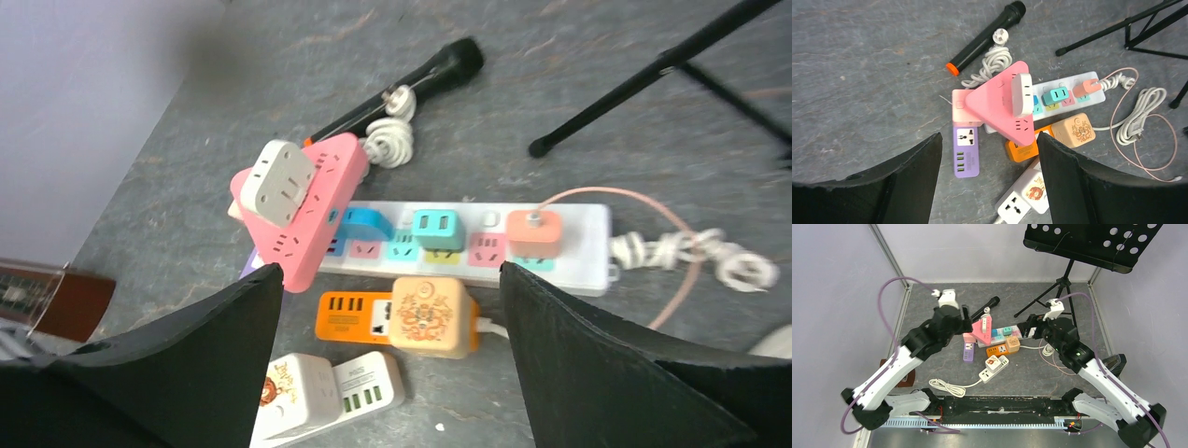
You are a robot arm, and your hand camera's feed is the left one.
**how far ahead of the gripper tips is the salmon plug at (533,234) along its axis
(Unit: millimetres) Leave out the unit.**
117

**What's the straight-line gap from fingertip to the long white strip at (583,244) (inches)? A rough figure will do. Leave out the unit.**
10

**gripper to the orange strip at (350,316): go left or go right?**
left

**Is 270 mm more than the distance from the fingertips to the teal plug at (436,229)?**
yes

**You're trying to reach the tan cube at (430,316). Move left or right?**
right

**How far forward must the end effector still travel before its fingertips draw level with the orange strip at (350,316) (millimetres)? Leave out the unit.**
100

